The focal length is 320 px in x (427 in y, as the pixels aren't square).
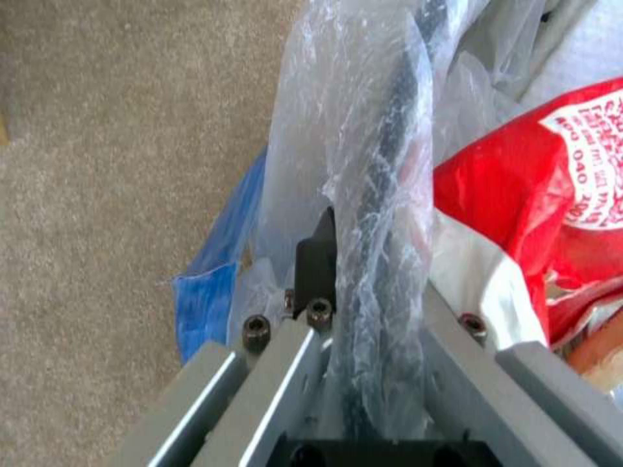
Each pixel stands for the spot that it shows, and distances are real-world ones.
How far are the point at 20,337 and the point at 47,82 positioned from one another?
0.197 m

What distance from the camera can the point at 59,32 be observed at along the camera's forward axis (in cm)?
33.4

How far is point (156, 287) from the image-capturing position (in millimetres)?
336

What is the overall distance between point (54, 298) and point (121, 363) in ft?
0.268

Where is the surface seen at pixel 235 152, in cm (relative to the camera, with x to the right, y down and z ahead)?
(-8.7, -7.2, 36.6)

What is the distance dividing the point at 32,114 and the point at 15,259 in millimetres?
113

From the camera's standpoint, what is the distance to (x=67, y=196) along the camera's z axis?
32.4 cm

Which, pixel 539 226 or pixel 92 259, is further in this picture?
pixel 92 259

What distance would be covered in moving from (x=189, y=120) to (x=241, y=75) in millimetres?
74

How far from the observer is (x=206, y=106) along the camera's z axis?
362 millimetres

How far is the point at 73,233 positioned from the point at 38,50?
0.151 m

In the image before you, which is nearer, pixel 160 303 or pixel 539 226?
pixel 539 226

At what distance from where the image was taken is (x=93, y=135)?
334 millimetres

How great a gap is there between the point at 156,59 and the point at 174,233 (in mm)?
150

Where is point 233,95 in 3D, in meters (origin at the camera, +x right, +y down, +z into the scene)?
(-0.090, -0.123, 0.370)

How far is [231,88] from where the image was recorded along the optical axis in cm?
37.1

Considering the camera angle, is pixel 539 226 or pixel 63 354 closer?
pixel 539 226

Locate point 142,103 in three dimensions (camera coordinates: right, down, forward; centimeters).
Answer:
(-18.5, -10.9, 34.7)

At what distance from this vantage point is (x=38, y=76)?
1.073 feet

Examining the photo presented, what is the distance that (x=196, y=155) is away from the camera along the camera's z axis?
1.166 ft

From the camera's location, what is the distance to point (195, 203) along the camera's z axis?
0.351m
